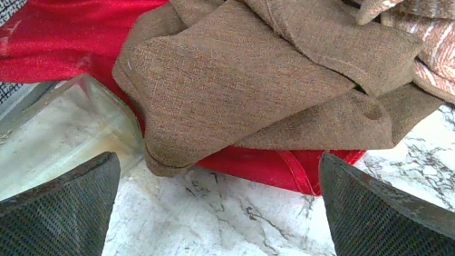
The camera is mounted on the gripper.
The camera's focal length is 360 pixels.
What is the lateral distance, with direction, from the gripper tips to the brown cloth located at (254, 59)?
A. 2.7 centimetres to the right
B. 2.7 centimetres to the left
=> A.
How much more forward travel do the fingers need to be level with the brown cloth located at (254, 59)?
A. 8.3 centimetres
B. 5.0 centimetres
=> A.
